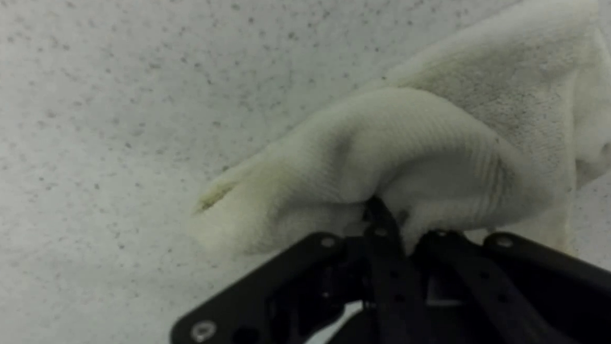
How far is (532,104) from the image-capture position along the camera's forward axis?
143 millimetres

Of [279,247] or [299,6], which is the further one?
[279,247]

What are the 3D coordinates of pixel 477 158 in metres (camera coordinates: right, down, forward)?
(0.061, -0.005, 0.134)

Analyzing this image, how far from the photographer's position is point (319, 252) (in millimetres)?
114

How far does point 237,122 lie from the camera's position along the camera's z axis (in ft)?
0.487

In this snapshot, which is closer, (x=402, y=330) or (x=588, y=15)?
(x=402, y=330)

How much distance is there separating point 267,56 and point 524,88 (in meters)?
0.096

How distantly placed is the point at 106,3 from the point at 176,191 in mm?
76

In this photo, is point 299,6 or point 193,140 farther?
point 193,140

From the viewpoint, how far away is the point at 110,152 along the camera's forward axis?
0.151m

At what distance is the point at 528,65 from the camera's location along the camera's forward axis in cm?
13.6

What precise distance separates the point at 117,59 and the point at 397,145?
10.1cm

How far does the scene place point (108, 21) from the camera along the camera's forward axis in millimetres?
124

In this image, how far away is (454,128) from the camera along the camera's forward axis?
0.132 meters

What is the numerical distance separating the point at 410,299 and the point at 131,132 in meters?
0.116

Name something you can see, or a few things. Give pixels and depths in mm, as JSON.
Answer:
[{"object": "towel", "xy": [387, 133], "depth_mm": 136}]

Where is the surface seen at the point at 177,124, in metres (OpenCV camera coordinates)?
(-0.049, -0.018, 0.147)

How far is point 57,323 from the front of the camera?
0.205 metres
